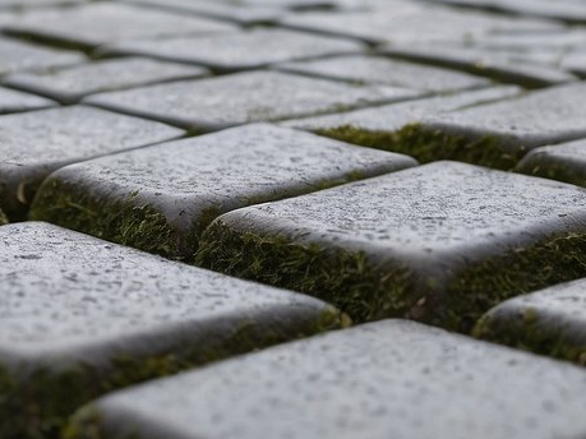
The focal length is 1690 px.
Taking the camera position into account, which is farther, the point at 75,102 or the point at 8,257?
the point at 75,102

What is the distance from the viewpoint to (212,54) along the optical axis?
297 cm

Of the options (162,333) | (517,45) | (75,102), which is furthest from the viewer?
(517,45)

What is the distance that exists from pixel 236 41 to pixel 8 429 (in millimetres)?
1919

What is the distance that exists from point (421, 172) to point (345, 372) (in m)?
0.69

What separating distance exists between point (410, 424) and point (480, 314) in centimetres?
38

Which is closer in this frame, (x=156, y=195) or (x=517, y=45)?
(x=156, y=195)

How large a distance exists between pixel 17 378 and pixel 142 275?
0.29 m

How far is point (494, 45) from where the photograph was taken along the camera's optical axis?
3.16 m

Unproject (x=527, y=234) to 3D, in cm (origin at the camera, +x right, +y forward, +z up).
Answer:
(24, 172, -1)

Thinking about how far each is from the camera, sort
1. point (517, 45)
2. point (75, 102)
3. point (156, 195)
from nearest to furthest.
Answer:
1. point (156, 195)
2. point (75, 102)
3. point (517, 45)

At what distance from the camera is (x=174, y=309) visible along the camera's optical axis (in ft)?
4.85

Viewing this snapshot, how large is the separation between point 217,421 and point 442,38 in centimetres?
210

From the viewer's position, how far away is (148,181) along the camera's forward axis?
1925 millimetres

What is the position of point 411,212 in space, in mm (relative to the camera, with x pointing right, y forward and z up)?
(127, 1800, 8)

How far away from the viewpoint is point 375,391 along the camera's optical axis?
4.27ft

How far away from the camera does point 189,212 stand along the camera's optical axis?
5.96 ft

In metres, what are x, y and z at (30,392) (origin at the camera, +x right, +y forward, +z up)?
(-0.20, 1.30, -0.13)

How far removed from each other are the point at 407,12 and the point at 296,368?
2371 mm

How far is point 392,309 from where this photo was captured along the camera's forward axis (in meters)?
1.58

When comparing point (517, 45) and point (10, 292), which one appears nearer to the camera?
point (10, 292)

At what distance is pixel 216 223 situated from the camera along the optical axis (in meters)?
1.75

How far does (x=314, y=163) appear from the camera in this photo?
80.4 inches
